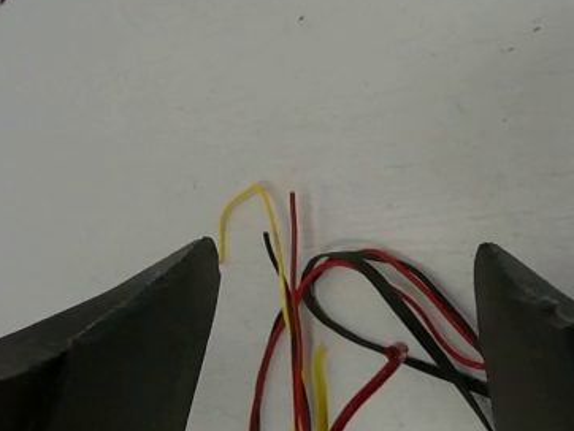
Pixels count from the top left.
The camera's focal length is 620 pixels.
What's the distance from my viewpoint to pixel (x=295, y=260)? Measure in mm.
370 mm
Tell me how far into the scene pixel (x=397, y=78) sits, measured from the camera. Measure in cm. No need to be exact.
33 cm
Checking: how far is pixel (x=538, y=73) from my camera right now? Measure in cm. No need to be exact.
28 cm
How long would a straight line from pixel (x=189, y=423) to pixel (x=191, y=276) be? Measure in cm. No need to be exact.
35 cm
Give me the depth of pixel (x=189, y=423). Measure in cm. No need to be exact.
45 cm
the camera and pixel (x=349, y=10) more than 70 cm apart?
no
